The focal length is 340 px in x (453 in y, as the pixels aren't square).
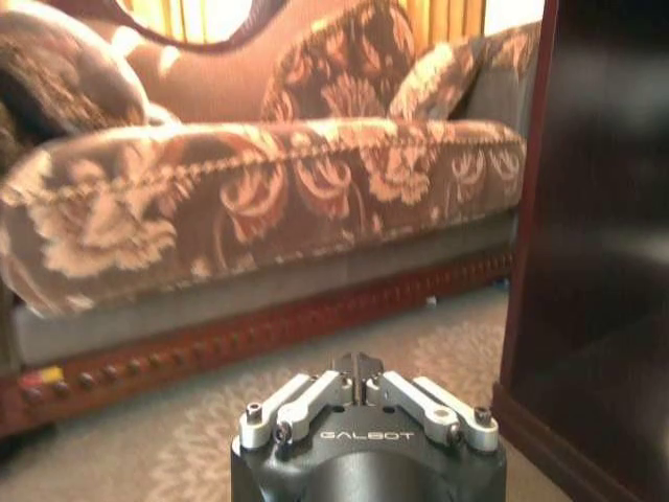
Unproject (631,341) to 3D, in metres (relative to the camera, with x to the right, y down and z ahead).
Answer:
(0.450, 0.100, 0.520)

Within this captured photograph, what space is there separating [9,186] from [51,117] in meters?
0.14

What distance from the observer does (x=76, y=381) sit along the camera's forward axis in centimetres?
64.2

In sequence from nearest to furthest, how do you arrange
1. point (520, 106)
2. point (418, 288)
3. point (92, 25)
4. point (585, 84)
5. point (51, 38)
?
point (585, 84) < point (51, 38) < point (418, 288) < point (520, 106) < point (92, 25)

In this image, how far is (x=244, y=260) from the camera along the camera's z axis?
68.0cm

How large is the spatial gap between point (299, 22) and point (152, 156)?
4.242ft

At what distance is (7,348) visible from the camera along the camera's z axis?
59.3 centimetres

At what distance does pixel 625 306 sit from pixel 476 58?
937 millimetres

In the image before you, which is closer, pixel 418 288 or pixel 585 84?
pixel 585 84

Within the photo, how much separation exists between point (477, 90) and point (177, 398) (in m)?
1.25

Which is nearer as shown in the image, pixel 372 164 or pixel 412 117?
pixel 372 164

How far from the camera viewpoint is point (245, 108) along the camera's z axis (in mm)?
1470

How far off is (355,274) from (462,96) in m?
0.70

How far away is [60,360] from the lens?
0.63 m

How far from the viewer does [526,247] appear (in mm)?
656

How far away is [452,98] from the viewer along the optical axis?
1.24 meters

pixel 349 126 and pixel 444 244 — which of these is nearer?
pixel 349 126

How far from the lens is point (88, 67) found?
66.6 centimetres

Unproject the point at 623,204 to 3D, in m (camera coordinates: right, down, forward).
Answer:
(0.435, -0.058, 0.518)

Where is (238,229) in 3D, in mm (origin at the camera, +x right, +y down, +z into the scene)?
(-196, -37, 663)

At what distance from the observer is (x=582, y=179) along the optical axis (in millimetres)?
564

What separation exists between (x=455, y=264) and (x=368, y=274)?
0.34 metres

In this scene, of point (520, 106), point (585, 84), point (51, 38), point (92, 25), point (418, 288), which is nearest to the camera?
point (585, 84)
